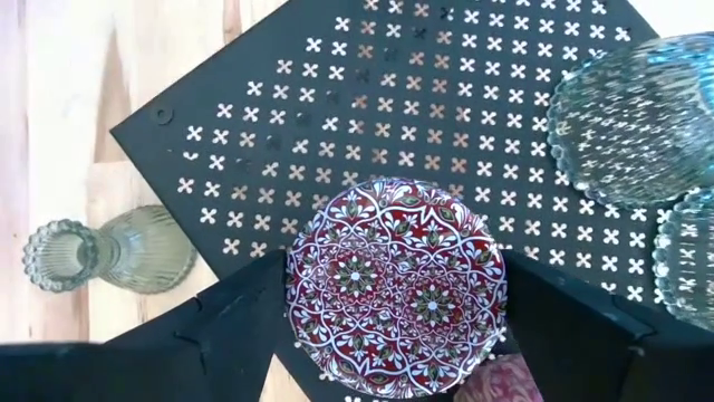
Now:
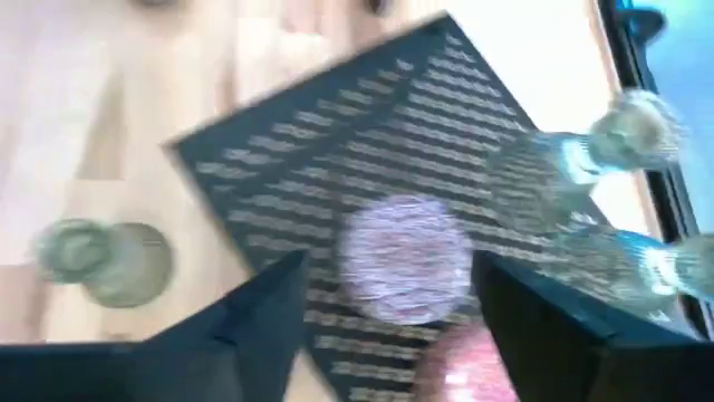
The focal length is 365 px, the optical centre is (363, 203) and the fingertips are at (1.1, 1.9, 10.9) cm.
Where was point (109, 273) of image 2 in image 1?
[120, 265]
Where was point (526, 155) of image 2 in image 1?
[622, 83]
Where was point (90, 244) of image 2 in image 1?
[84, 244]
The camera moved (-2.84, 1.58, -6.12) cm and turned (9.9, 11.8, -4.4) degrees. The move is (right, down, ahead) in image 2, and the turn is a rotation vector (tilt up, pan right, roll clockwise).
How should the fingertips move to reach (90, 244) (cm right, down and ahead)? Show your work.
Match in image 1: (84, 244)
Lens distortion: small
Corrected for the turn = (84, 244) rotated by (-9.9, -11.8, 4.4) degrees = (-80, 296)
Shift in x = -80 - 90 = -170 px
Pixels from centre = -80 - 363 = -443 px
Depth = (focal length * move right - pixels from centre * move ahead) / shift = (365 * (-2.84) - (-443) * (-6.12)) / (-170) = (-1036.6 - 2711.16) / (-170) = -3747.76 / (-170) = 22.0 cm
Right of the camera: about -16.6 cm
Down from the camera: about 2.5 cm
Offset = (right, down, depth) - fingertips = (-16.6, 2.5, 22.0) - (1.1, 1.9, 10.9) = (-17.7, 0.6, 11.1) cm
Between the fingers? no
